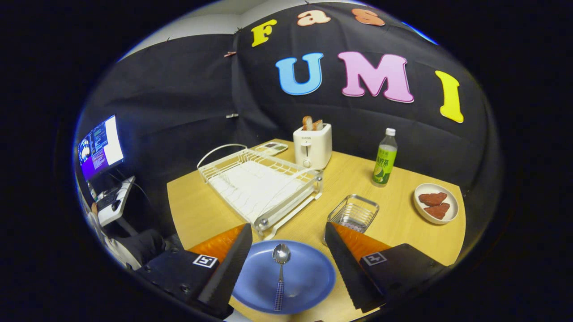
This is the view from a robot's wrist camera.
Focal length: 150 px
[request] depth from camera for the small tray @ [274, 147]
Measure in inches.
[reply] 30.8in
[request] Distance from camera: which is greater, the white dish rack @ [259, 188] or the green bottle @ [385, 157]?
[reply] the white dish rack
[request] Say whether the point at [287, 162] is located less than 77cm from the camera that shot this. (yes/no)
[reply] yes
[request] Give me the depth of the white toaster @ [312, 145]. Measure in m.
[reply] 0.486m
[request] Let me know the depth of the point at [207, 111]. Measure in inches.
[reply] 34.0in
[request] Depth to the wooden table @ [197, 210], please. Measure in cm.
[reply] 35.8cm
